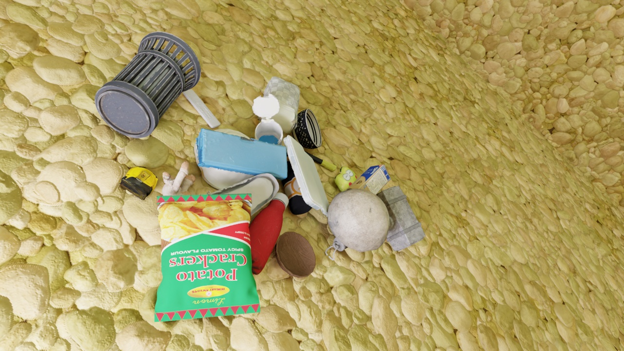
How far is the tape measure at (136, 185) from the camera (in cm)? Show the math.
Opposite edges: (126, 173), (153, 189)
Real size ≈ 6.8 cm
Apparent size = √((153 − 126)² + (189 − 173)²) = 31 px
Focal length ≈ 450 px
Distance = focal length × real size ÷ apparent size = 450 × 6.8 ÷ 31 = 98.7 cm
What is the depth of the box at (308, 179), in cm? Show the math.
Opposite edges: (289, 135), (310, 207)
Real size ≈ 20.3 cm
Apparent size = √((310 − 289)² + (207 − 135)²) = 75 px
Distance = focal length × real size ÷ apparent size = 450 × 20.3 ÷ 75 = 121.8 cm
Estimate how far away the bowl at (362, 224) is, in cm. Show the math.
Opposite edges: (327, 220), (390, 220)
Real size ≈ 16.5 cm
Apparent size = 390 − 327 = 63 px
Distance = focal length × real size ÷ apparent size = 450 × 16.5 ÷ 63 = 117.9 cm
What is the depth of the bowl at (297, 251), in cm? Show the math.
Opposite edges: (295, 232), (295, 277)
Real size ≈ 10.8 cm
Apparent size = 277 − 232 = 45 px
Distance = focal length × real size ÷ apparent size = 450 × 10.8 ÷ 45 = 108.0 cm
